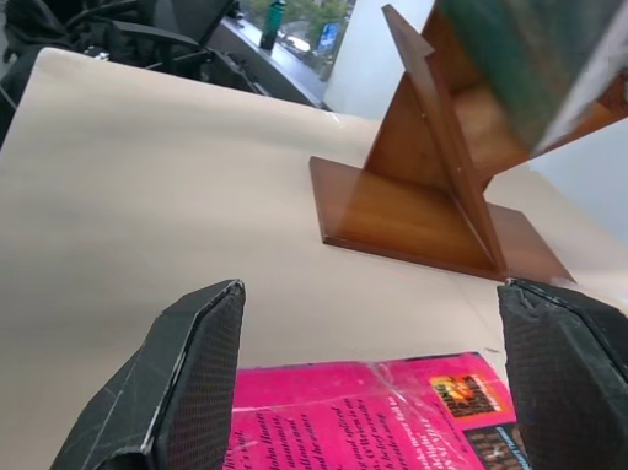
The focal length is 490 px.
Q1. Which object has the greater depth, point (x=391, y=250) or point (x=578, y=377)?
A1. point (x=391, y=250)

Q2. Depth reading at point (x=522, y=384)? Round it. Spell it out.
A2. nine centimetres

Q3. what is distance of point (x=332, y=259) to the camera
Round it. Spell it out.
A3. thirty-nine centimetres

Q4. How far does point (x=328, y=417) lie from the point of view of this shot? Round it. Spell it out.
A4. twenty-three centimetres

Q5. Find the distance between point (x=349, y=423) and the camera. Round it. Spell it out.
A5. twenty-three centimetres

Q6. how far is point (x=391, y=250) from point (x=578, y=377) in real life
Round it. Spell it out.
A6. thirty-five centimetres

Q7. Checking: how far is point (x=211, y=401) from my camera right now? Round it. Spell it out.
A7. eight centimetres

Q8. Not the pixel distance, the real one: how far is point (x=332, y=259) from point (x=211, y=401)? Round it. Spell it out.
A8. thirty-two centimetres

